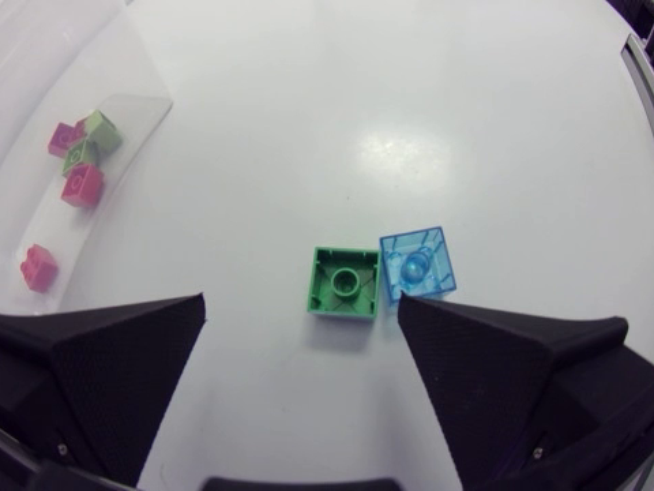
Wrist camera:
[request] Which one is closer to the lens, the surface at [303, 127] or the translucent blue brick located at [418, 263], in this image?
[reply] the translucent blue brick located at [418, 263]
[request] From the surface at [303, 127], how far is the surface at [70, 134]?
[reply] roughly 17.0 centimeters
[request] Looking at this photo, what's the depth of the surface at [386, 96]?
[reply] roughly 20.2 centimeters
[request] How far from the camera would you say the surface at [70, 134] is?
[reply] roughly 14.9 centimeters
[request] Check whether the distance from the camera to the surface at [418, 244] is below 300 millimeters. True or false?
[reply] true
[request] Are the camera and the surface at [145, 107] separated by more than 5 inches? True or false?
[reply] true
